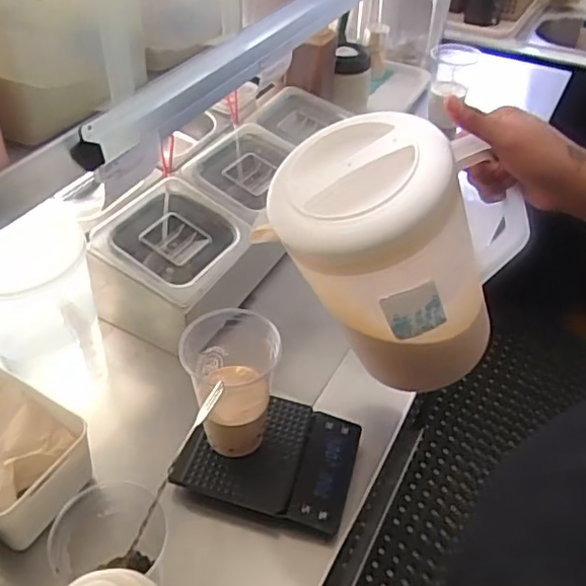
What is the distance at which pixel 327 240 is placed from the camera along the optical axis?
475mm

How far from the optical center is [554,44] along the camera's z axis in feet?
5.27

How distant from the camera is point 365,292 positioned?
51.0 cm

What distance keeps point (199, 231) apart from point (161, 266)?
0.276 ft

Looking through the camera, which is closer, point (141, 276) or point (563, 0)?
point (141, 276)

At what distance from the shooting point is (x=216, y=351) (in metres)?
0.64

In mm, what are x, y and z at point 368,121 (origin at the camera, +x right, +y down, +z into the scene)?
(65, -151, 532)

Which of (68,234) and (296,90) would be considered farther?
(296,90)

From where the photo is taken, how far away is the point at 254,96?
1.02m

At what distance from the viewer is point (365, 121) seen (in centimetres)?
53.2

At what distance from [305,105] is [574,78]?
67.7 centimetres

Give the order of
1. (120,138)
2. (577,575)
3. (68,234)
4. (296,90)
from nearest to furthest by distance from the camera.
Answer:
(577,575)
(120,138)
(68,234)
(296,90)

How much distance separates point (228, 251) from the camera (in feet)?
2.56

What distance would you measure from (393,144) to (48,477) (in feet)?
1.45

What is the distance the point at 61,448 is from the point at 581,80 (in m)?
1.30

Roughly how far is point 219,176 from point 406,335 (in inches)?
17.98

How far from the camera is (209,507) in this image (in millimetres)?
660

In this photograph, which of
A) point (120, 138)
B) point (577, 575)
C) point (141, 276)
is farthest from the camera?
point (141, 276)

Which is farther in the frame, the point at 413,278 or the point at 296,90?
the point at 296,90

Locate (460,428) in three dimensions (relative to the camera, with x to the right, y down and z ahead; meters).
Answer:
(0.148, 0.119, 0.561)

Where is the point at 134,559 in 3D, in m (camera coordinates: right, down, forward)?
(-0.149, 0.246, 0.583)

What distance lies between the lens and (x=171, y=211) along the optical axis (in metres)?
0.83

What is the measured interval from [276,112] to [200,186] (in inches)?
10.19
